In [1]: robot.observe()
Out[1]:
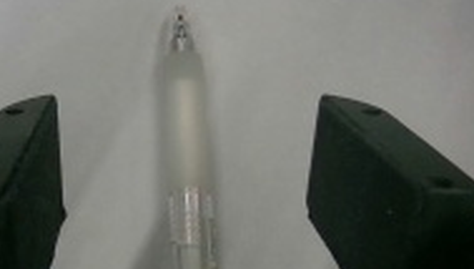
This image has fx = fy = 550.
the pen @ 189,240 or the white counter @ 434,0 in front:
the pen
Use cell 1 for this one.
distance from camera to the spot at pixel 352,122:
9 centimeters
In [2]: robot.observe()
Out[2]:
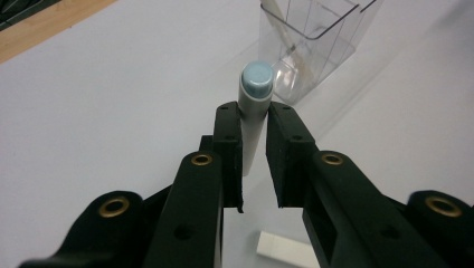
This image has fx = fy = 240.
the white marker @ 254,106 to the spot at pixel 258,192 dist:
16 centimeters
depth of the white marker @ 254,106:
10 centimeters
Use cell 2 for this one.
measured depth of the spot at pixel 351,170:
7 centimeters
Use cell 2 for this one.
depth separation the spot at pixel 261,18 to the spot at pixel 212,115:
7 centimeters
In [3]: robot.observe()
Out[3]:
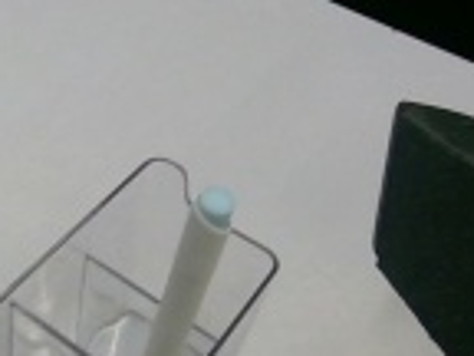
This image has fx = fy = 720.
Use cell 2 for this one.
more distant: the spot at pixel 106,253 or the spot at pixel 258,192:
the spot at pixel 258,192
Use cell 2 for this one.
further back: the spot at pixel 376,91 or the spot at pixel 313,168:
the spot at pixel 376,91
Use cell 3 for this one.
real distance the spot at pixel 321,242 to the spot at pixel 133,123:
13 centimeters
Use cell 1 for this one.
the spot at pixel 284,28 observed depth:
17 centimeters
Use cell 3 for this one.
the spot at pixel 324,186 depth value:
44 centimeters
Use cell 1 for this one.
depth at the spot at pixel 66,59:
16 centimeters
